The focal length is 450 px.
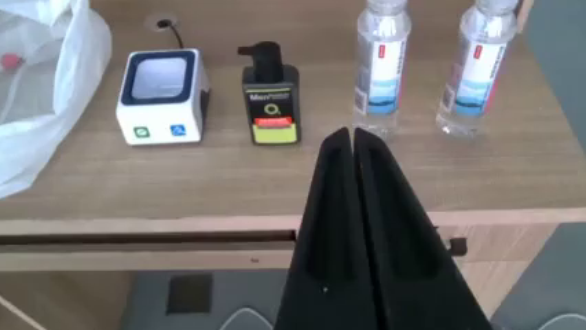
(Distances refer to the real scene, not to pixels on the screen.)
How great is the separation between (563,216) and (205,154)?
437 mm

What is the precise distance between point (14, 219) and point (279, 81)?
0.338m

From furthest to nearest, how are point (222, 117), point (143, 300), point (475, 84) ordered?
point (143, 300) → point (222, 117) → point (475, 84)

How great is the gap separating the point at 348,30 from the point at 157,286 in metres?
0.807

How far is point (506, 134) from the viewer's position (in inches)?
22.73

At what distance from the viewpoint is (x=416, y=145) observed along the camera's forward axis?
0.573 meters

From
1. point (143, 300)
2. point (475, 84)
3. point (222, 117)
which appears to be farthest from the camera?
point (143, 300)

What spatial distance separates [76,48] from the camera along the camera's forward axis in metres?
0.583

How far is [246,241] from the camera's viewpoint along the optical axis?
0.600 metres

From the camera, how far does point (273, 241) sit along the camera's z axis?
1.941 ft

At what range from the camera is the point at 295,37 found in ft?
2.356

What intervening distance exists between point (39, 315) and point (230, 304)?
41.1cm

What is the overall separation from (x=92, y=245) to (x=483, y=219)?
48.4 cm

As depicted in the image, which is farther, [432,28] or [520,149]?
[432,28]

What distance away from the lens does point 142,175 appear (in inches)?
21.83

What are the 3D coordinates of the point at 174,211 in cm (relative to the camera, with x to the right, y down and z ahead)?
(-13.6, 5.3, 52.2)

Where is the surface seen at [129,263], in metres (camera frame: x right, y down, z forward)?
(-0.230, 0.140, 0.646)

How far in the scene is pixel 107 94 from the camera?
0.643m

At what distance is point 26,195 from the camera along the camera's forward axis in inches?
21.06

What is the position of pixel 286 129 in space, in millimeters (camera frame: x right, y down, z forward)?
(-7, -43, 554)

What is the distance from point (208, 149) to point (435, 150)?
0.951 feet

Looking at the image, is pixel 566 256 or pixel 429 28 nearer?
pixel 429 28
